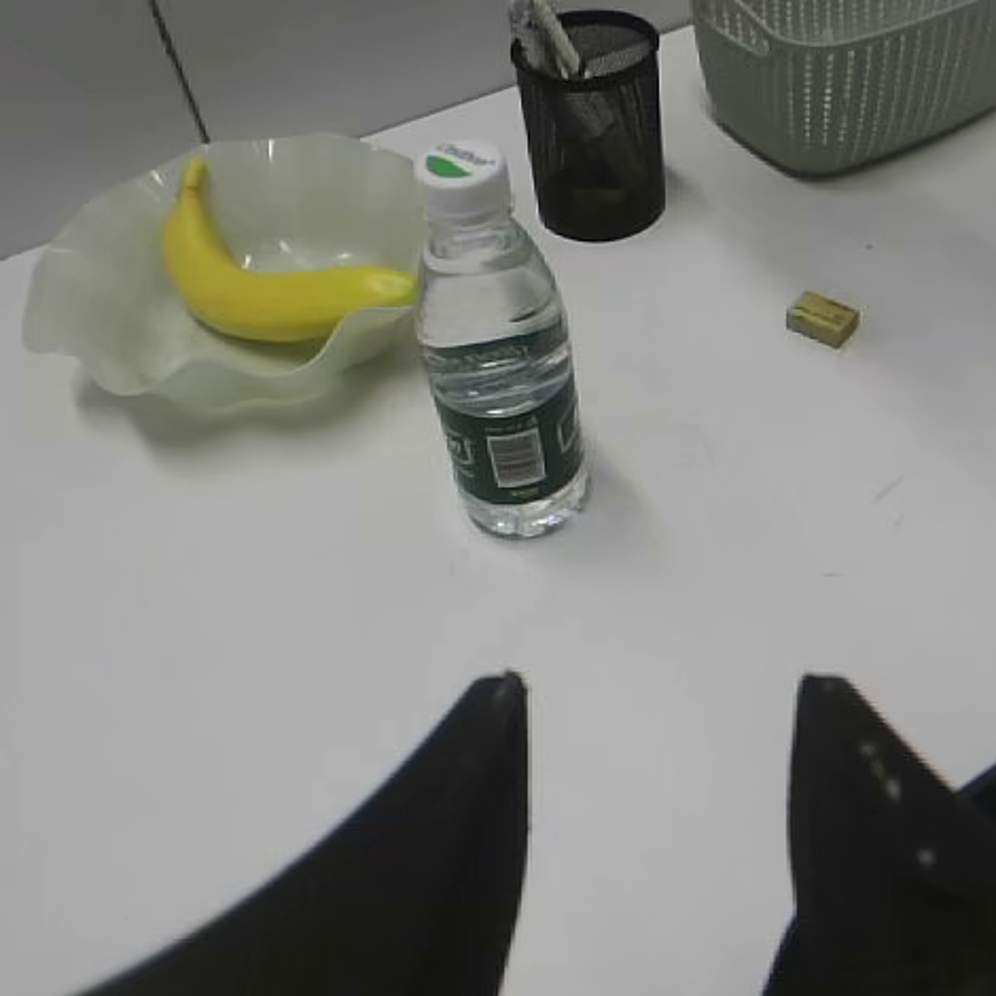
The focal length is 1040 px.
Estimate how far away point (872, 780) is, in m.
0.09
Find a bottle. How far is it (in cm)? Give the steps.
Pixel: (488, 312)
Edges: (422, 350), (565, 328)
Span in pixels = √((565 − 422)² + (350 − 328)²) = 145 px
Physical span ≈ 5.2 cm
Depth = focal length × physical span ÷ span in pixels = 1040 × 5.2 ÷ 145 = 37.3 cm
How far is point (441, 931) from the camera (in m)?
0.08
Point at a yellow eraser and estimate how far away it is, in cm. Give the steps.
Pixel: (816, 316)
Edges: (791, 306), (852, 331)
Span in pixels = √((852 − 791)² + (331 − 306)²) = 66 px
Physical span ≈ 3.4 cm
Depth = focal length × physical span ÷ span in pixels = 1040 × 3.4 ÷ 66 = 53.6 cm
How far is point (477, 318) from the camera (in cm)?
36.5
